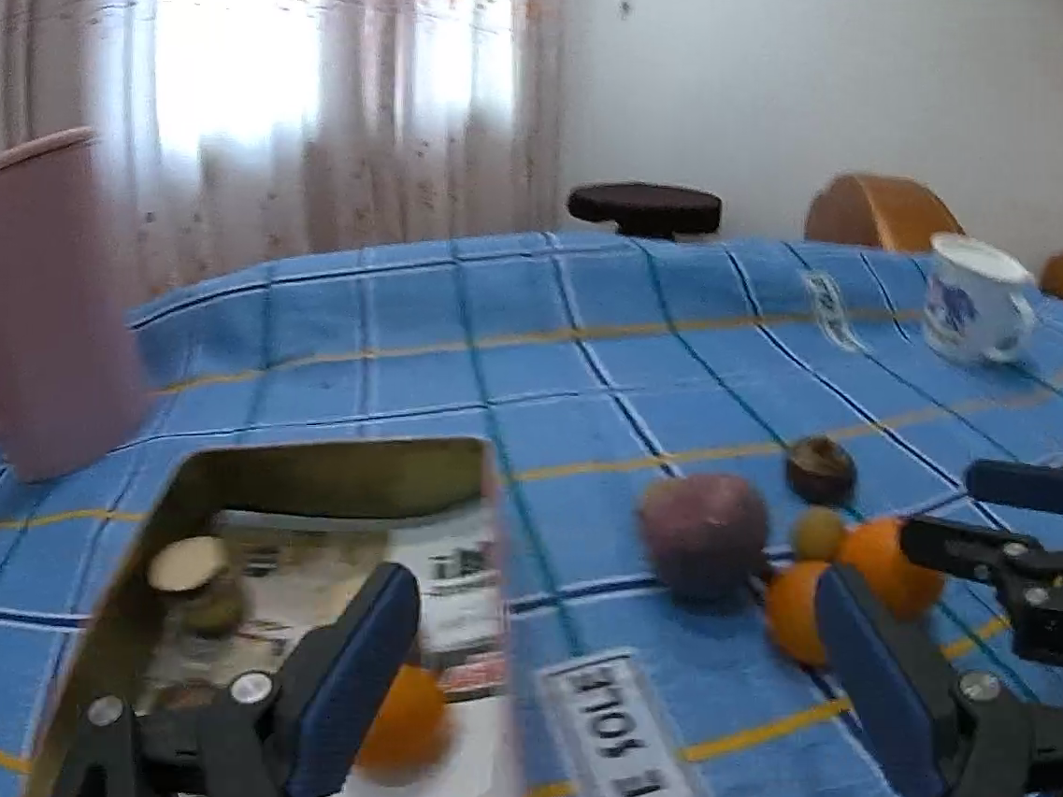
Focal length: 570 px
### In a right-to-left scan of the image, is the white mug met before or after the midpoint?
before

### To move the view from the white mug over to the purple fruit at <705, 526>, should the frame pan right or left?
left

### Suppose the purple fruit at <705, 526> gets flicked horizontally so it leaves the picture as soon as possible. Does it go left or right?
right

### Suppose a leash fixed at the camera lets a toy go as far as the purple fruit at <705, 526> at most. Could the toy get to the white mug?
no

